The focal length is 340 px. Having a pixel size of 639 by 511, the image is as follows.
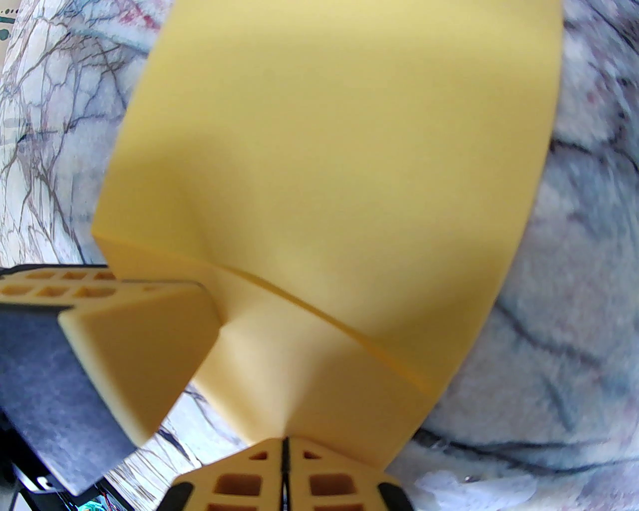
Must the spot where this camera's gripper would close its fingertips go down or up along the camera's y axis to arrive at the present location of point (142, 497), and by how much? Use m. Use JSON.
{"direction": "down", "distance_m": 0.182}

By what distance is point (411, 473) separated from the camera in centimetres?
7.1

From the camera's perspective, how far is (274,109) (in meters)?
0.07

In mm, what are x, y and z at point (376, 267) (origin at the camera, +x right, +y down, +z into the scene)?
(17, 2, 65)

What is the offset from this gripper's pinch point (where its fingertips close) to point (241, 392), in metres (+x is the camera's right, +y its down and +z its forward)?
(-0.016, -0.009, 0.002)

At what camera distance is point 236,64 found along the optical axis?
7.0 centimetres

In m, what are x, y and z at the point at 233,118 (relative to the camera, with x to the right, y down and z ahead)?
(-0.013, -0.033, 0.073)

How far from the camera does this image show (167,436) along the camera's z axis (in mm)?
141

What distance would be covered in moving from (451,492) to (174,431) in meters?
0.12

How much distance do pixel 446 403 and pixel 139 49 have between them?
14.0 cm

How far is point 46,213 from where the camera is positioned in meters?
0.17

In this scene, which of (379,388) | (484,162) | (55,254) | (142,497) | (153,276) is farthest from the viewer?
(142,497)

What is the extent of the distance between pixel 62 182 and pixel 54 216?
0.098ft

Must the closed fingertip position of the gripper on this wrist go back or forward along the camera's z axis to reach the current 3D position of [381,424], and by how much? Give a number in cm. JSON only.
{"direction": "back", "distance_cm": 1.8}

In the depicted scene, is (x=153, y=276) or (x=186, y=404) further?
(x=186, y=404)

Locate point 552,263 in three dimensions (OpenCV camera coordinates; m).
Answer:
(0.048, 0.001, 0.046)

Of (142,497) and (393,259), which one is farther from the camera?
(142,497)

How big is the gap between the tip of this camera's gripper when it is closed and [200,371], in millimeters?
36

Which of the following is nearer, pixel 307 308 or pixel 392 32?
pixel 392 32

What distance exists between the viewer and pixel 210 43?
0.07 m

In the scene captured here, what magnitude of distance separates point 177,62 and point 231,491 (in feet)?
0.38

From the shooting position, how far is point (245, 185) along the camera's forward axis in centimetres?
7.5

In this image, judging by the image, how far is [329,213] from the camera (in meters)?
0.07

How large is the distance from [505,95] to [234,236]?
6.7 cm

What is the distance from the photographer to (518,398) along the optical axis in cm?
5.3

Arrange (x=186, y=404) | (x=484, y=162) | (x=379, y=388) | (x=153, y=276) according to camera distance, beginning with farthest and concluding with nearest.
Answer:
1. (x=186, y=404)
2. (x=153, y=276)
3. (x=379, y=388)
4. (x=484, y=162)

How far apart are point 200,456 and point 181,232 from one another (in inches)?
4.14
